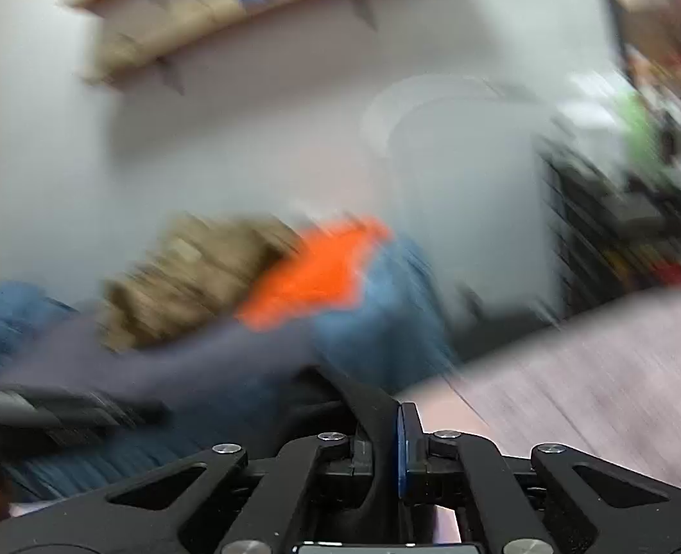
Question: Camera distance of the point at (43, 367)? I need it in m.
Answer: 1.37 metres

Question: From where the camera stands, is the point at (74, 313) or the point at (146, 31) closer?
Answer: the point at (146, 31)

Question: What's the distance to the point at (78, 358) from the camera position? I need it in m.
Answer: 1.34 metres

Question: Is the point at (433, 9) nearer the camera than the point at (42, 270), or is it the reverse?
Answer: the point at (433, 9)

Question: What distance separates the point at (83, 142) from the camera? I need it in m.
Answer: 1.61 metres

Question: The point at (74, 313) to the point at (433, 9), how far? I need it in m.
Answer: 1.83 metres

